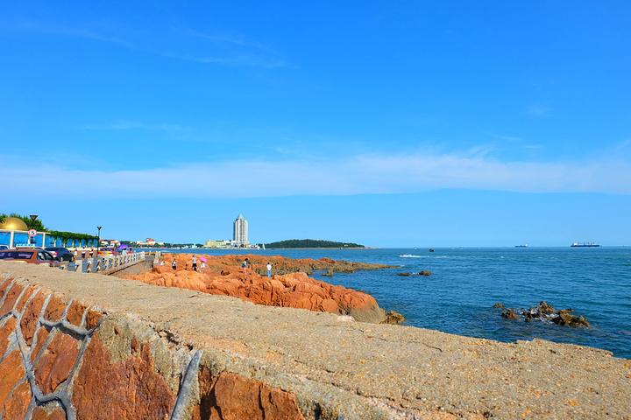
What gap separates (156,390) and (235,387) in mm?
782

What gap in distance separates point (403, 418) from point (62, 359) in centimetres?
334

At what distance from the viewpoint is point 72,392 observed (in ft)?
11.6

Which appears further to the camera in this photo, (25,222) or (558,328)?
(25,222)

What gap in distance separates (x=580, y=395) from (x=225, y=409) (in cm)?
195

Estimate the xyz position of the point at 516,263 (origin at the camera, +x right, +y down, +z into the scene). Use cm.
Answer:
(3737, 1001, 7962)

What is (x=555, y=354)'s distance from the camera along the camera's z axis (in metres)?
3.28

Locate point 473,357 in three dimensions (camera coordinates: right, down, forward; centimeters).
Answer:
(112, 105, 304)

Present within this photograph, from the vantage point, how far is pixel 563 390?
2.40 metres

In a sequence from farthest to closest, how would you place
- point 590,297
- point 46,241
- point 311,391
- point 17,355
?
point 46,241 → point 590,297 → point 17,355 → point 311,391

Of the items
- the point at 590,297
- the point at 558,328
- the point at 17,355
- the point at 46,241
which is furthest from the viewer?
the point at 46,241

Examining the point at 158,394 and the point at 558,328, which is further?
the point at 558,328

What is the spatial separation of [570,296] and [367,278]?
865 inches

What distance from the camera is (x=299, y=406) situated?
2.20m

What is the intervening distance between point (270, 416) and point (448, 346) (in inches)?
66.1

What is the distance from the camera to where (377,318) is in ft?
65.9

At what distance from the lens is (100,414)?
3201 millimetres

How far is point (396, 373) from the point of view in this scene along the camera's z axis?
2.59 m

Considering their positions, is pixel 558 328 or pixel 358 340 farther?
pixel 558 328

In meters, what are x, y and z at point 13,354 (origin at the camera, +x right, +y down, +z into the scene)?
(-3.43, 1.65, 4.87)

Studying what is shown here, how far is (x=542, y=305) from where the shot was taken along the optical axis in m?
23.5

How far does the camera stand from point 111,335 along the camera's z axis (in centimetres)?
352

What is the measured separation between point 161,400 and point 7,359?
3.29 meters
